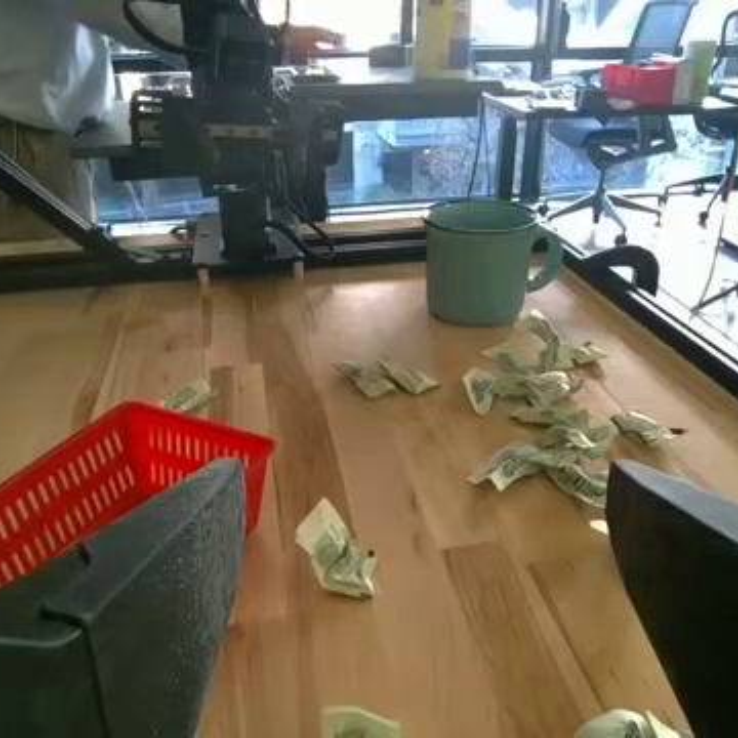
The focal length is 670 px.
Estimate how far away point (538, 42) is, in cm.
322.1
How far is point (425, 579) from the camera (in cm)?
36.7
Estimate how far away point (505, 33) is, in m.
3.186
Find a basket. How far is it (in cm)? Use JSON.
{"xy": [144, 443], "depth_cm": 41.8}
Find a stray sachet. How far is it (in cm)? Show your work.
Location: (345, 564)
Edge pixels: (305, 519), (369, 596)
Apparent size = √((369 − 305)² + (596 − 519)²) = 100 px
Physical size ≈ 5.4 cm
Depth = focal length × physical size / apparent size = 670 × 5.4 / 100 = 36.2 cm
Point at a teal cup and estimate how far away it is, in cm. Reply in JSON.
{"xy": [480, 232], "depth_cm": 60.1}
